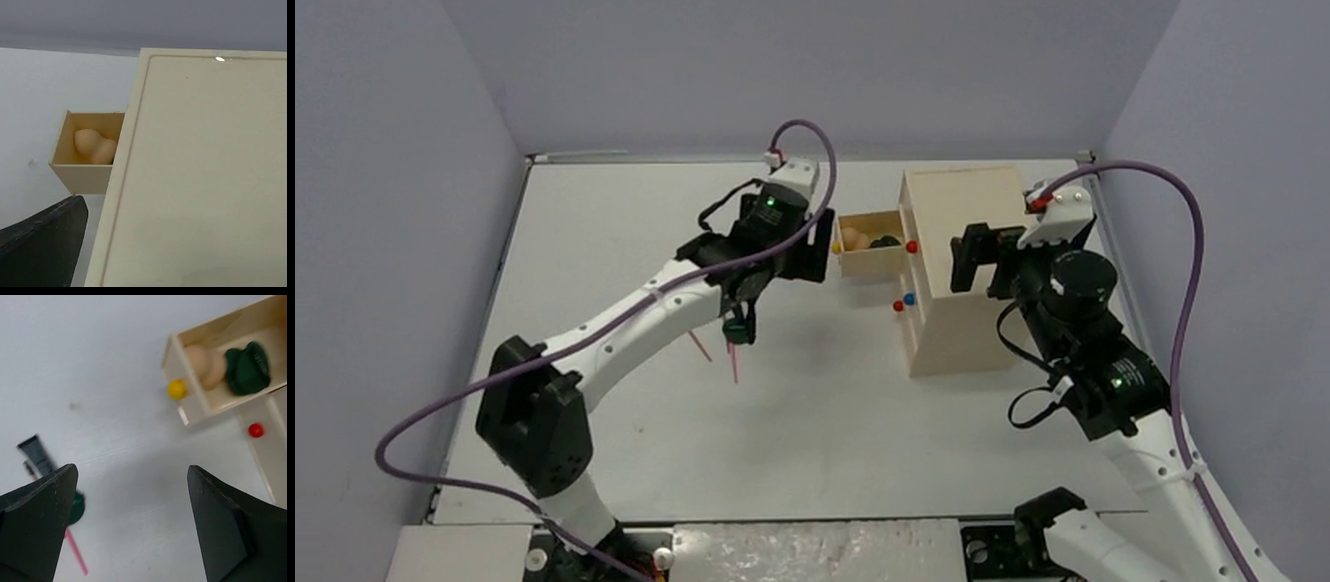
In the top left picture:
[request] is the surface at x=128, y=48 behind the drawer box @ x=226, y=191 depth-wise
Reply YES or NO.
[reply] YES
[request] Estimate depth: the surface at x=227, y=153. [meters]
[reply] 0.25 m
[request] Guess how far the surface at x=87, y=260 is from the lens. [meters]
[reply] 0.47 m
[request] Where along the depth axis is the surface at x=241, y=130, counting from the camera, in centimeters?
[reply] 26 cm
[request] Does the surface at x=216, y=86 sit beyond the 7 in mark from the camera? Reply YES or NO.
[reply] YES
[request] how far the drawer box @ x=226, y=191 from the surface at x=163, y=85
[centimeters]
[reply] 11 cm
